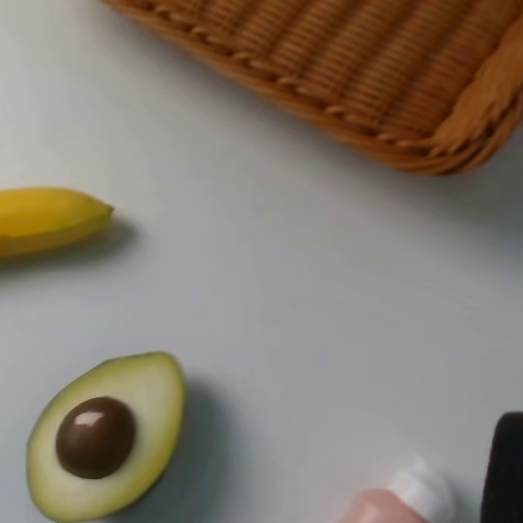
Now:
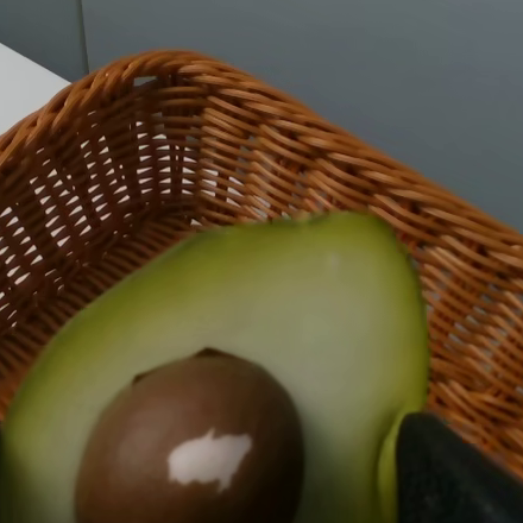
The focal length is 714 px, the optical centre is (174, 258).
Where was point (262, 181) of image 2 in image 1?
out of view
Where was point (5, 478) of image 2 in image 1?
on the gripper
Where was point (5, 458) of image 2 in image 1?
on the gripper
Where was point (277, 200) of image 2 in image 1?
out of view
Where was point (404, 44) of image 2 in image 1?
out of view
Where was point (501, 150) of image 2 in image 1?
out of view
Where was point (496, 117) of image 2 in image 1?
out of view
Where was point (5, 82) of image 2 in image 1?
out of view
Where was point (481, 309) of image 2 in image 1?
out of view
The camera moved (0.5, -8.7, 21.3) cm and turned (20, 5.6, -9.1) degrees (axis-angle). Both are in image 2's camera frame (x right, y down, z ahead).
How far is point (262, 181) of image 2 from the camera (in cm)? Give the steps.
In image 1: out of view, so can't triangulate
Estimated depth ≈ 28.1 cm
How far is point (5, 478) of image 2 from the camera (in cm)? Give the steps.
In image 1: it moves with the camera, so can't triangulate
Estimated depth ≈ 10.7 cm
